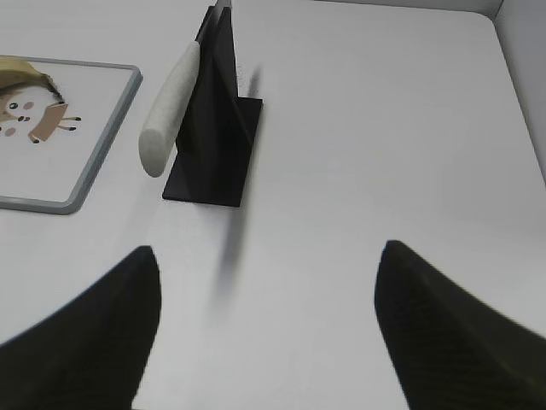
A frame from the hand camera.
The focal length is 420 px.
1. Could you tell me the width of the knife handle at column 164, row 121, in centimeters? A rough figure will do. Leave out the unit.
2
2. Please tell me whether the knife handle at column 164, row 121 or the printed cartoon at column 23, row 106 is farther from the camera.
printed cartoon
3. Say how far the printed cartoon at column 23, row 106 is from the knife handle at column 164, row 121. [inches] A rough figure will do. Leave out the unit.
12
